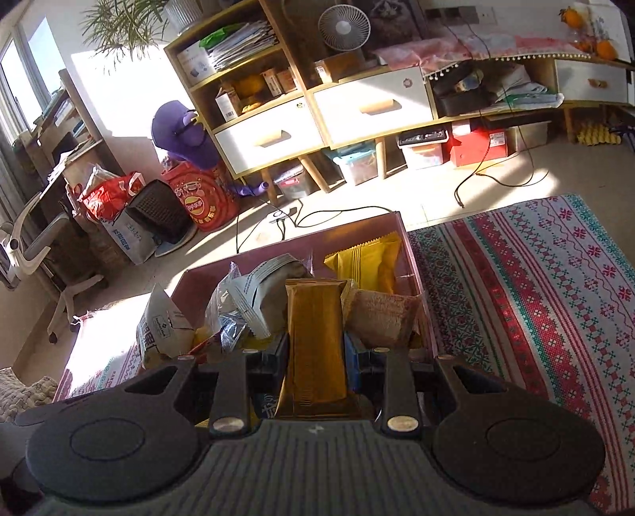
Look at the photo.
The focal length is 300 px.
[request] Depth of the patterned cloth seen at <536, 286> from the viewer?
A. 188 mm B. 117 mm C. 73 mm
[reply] A
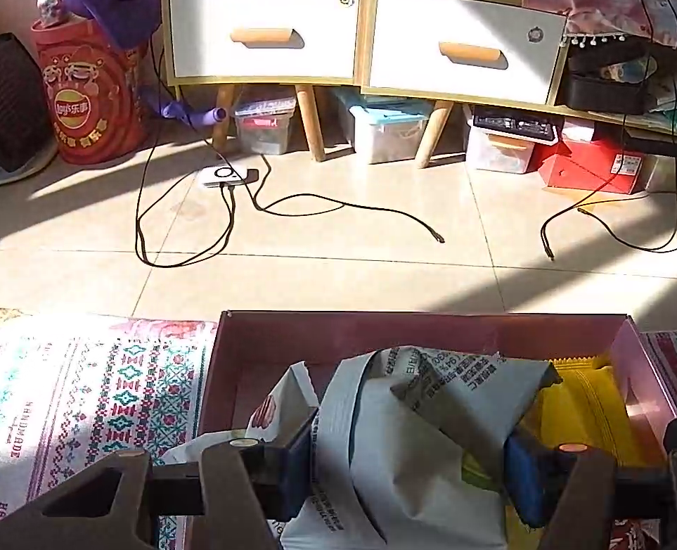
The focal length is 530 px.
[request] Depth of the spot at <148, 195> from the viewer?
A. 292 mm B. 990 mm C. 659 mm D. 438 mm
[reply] B
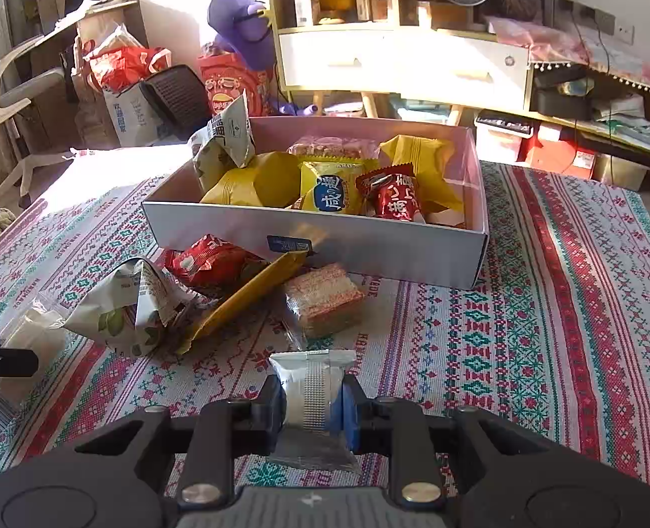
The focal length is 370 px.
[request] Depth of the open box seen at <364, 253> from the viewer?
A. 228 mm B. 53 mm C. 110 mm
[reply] A
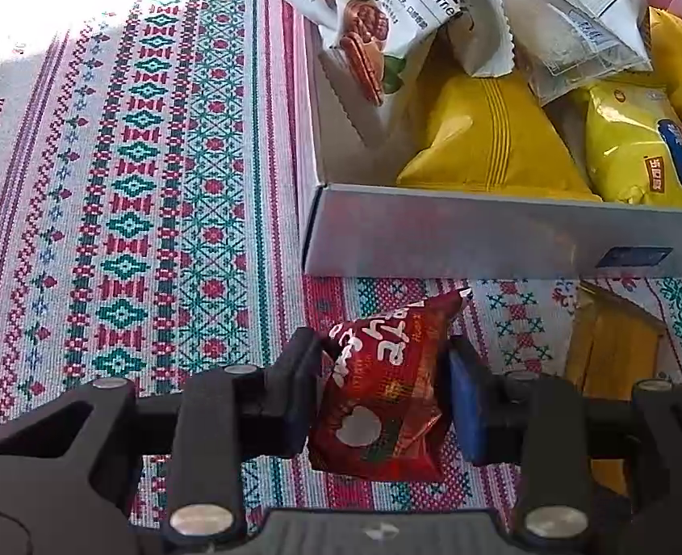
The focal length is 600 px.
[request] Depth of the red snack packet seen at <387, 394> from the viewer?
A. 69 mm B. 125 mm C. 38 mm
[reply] B
